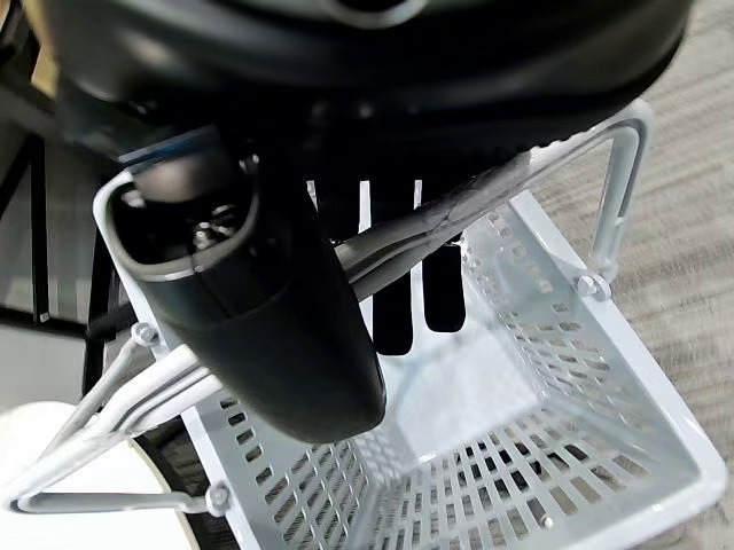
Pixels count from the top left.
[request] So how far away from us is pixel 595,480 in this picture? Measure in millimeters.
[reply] The z-distance from the camera to pixel 595,480 is 230 mm.
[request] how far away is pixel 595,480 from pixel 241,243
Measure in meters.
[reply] In the real scene, pixel 241,243 and pixel 595,480 are separated by 0.284 m, point to point.
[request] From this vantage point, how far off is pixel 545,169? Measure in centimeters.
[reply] Measured from the camera, pixel 545,169 is 9.3 cm away.
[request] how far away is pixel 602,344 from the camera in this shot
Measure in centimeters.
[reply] Relative to the camera, pixel 602,344 sits at a depth of 21.8 cm.
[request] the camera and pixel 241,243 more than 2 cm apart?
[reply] yes
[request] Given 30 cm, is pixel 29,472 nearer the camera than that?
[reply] yes
